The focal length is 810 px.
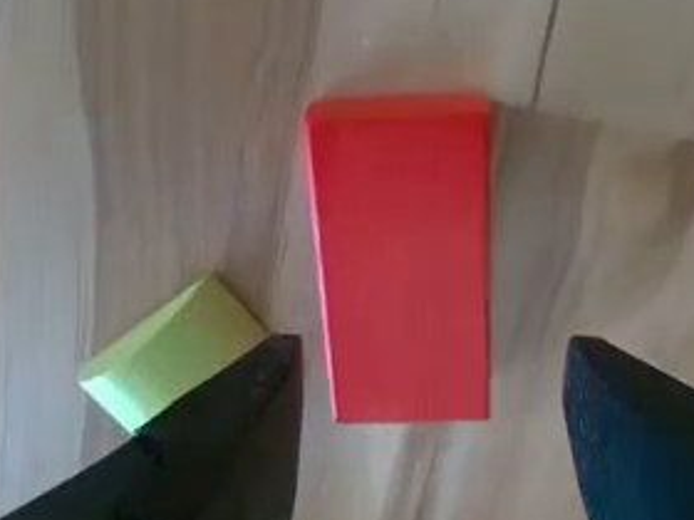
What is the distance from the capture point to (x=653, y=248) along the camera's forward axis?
15.1cm

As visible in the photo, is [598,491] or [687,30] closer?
[598,491]

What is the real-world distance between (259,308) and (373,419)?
32 mm

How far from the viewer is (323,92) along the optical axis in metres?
0.14

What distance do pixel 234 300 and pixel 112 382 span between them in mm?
28

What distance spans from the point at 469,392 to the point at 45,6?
0.335 feet

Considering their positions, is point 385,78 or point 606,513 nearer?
point 606,513

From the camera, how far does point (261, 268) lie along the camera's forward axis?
0.521 feet

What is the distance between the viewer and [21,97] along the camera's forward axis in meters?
0.15

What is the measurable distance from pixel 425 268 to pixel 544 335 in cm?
3.7

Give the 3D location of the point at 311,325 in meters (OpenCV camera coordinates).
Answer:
(-0.007, 0.013, 0.163)

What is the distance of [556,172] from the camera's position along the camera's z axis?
14.6cm

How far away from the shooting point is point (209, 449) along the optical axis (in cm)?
7.4

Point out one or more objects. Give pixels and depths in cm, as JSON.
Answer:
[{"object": "small yellow-green block", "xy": [174, 352], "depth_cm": 15.4}, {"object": "red bar block", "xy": [400, 256], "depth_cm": 13.8}]

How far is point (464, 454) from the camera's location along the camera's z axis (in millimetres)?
174

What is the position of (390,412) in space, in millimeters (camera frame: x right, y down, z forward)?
(8, 28, 151)

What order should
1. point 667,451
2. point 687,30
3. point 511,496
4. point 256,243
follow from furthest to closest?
point 511,496 → point 256,243 → point 687,30 → point 667,451

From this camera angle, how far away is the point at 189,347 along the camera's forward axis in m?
0.15
